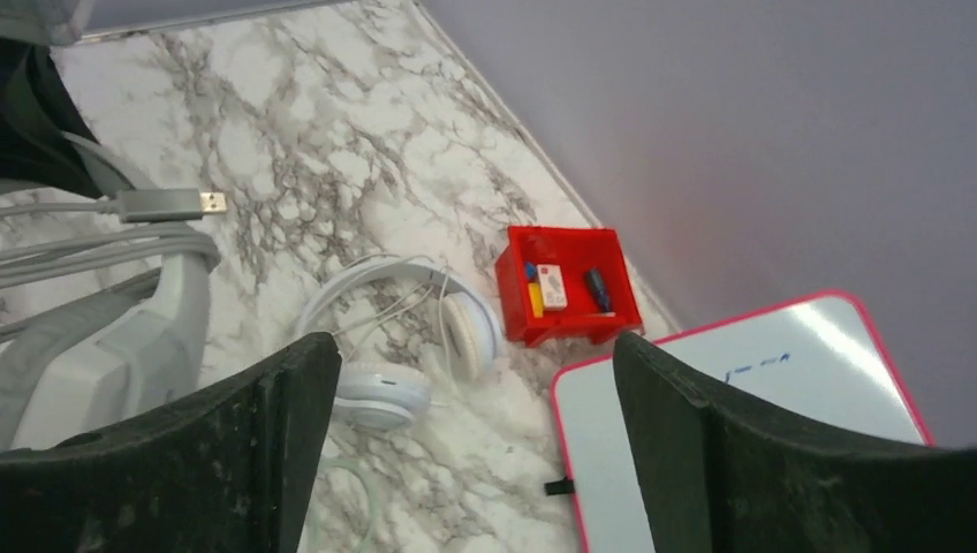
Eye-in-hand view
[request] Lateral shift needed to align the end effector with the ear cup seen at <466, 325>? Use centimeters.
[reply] In the left-right direction, the ear cup seen at <466, 325> is displaced from the claw by 1.9 centimeters to the left.
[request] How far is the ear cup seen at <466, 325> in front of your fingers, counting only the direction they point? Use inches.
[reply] Looking down the gripper's axis, the fingertips are behind the ear cup seen at <466, 325> by 7.8 inches.
